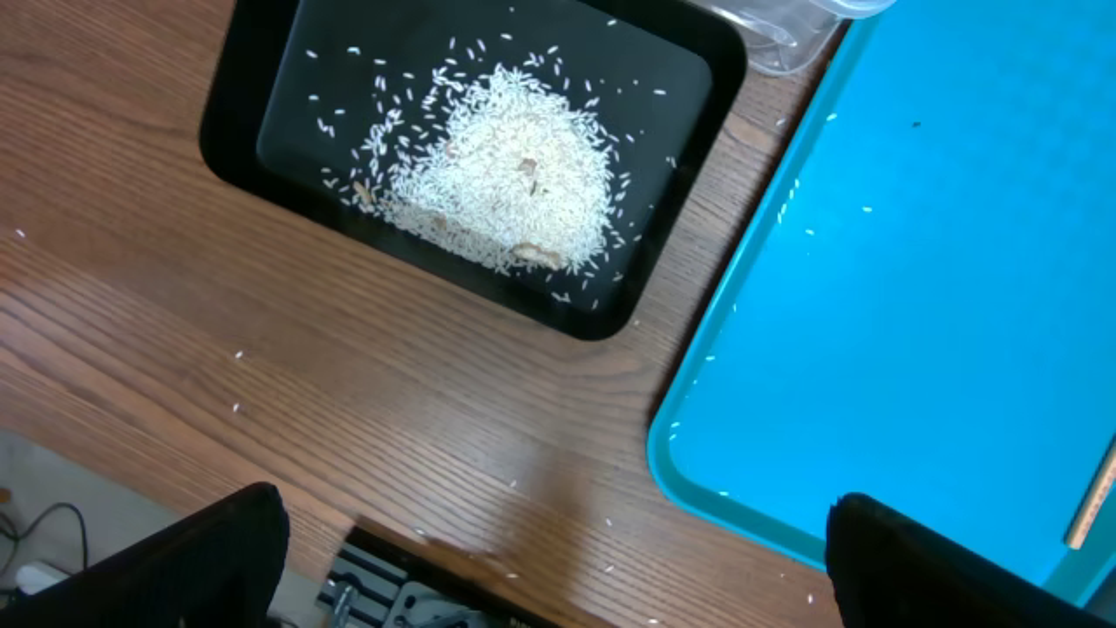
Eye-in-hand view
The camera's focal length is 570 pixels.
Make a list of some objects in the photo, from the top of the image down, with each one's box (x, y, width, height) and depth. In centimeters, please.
blue tray: [649, 0, 467, 604]; 34.5 cm
black tray: [201, 0, 545, 340]; 34.6 cm
white rice pile: [363, 66, 249, 206]; 34.3 cm

